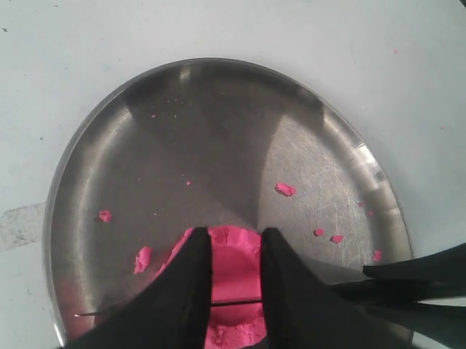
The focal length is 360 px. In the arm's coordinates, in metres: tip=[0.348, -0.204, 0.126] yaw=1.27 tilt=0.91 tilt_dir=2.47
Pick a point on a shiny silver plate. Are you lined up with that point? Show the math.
Shiny silver plate: pixel (219, 123)
Going straight down, the gripper lands at: (156, 290)
Error right in the picture: about 0.035 m
Error up in the picture: about 0.120 m
Picture right, in the arm's axes = (cos(yaw), sin(yaw)) = (cos(1.27), sin(1.27)) = (0.296, 0.955)
Picture up, in the arm's axes = (-sin(yaw), cos(yaw)) = (-0.955, 0.296)
Move = error right * picture right + error up * picture up = 0.035 * (0.296, 0.955) + 0.120 * (-0.955, 0.296) = (-0.104, 0.069) m
Target = tip + move = (0.348, -0.204) + (-0.104, 0.069) = (0.244, -0.135) m
Length of the move = sqrt((-0.104)^2 + 0.069^2) = 0.125 m
Lined up (within 0.02 m)? 0.125 >= 0.02, so no
